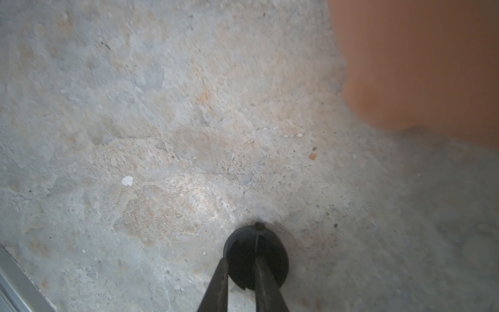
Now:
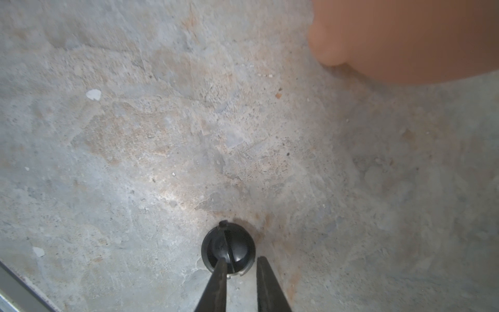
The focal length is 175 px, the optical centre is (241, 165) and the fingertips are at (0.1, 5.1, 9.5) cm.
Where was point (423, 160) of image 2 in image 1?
out of view
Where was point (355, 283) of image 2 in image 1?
out of view
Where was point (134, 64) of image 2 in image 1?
[157, 148]
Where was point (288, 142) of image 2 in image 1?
[334, 211]
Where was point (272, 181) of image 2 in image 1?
[318, 260]
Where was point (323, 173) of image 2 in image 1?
[392, 247]
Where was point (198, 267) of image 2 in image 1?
out of view
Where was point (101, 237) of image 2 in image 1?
out of view
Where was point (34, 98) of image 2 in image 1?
[84, 189]
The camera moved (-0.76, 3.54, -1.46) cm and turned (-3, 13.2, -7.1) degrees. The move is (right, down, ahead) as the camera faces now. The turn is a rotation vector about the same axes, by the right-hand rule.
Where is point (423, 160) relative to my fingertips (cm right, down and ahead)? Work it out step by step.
Match in image 1: out of view, so can't triangulate
Depth by eye ≈ 11.5 cm
Right of the camera = (x − centre x) × depth ÷ focal length = (423 − 241) × 11.5 ÷ 175 = 12.0 cm
Down from the camera = (y − centre y) × depth ÷ focal length = (160 − 165) × 11.5 ÷ 175 = -0.3 cm
Offset = (right, down, depth) − fingertips = (12.0, -0.3, 11.5) − (0.1, 5.1, 9.5) = (11.9, -5.4, 2.0) cm
Between the fingers? no
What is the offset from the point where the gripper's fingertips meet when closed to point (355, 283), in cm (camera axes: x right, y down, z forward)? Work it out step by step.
Match in image 1: out of view, so can't triangulate
Depth by eye ≈ 12.3 cm
Right of the camera ≈ 8.0 cm
Down from the camera ≈ 7.7 cm
Offset = (right, down, depth) − fingertips = (8.0, 7.7, 12.3) − (0.1, 5.1, 9.5) = (7.9, 2.6, 2.8) cm
Between the fingers? no
